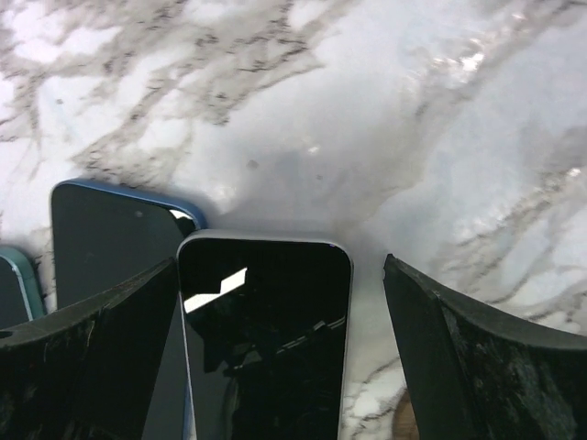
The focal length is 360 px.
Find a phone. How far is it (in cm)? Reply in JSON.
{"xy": [266, 298], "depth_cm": 14.9}
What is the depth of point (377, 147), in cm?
13.9
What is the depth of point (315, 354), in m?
0.157
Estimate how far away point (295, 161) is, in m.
0.146
